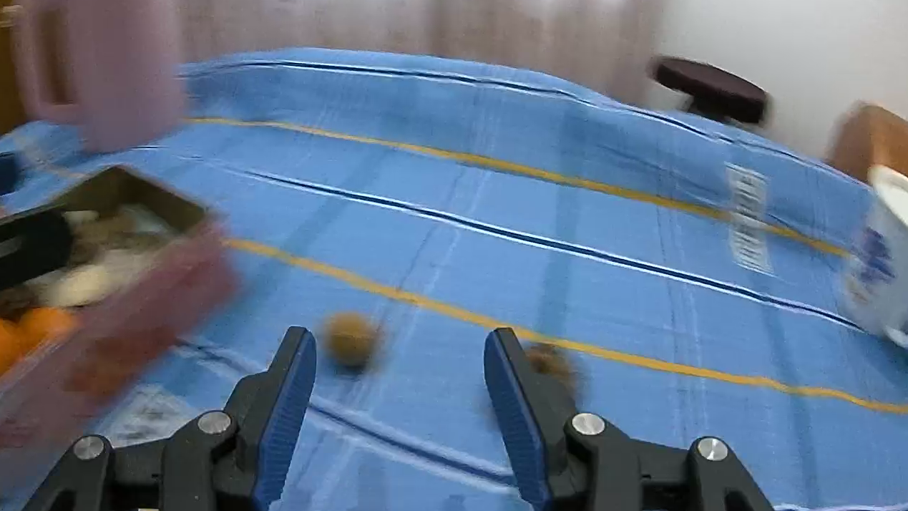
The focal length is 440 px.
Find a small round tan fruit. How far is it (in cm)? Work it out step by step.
Pixel: (351, 339)
Opposite edges: (325, 323), (373, 357)
Size in pixels = √((373 - 325)² + (357 - 323)²) = 59 px
True size ≈ 2.6 cm
Distance from the camera = focal length × true size / size in pixels = 440 × 2.6 / 59 = 19.4 cm
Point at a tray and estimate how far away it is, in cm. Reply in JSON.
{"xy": [142, 304], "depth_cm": 17.8}
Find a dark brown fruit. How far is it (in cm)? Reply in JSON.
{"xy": [552, 362], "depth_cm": 16.8}
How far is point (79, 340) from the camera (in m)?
0.149
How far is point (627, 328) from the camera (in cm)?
20.6
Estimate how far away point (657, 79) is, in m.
1.647
